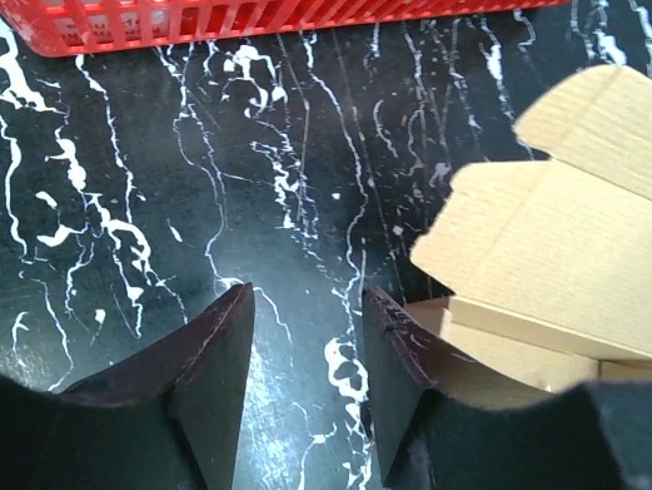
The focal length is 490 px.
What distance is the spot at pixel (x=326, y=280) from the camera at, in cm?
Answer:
approximately 30.8 centimetres
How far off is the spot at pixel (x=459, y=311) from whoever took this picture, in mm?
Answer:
approximately 308 millimetres
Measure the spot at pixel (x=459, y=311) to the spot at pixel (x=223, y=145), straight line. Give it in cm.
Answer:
approximately 17.8 centimetres
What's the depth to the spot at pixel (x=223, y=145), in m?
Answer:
approximately 0.289 metres
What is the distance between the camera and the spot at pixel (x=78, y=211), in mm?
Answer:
approximately 259 millimetres
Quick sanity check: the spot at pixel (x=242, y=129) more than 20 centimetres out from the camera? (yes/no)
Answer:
yes
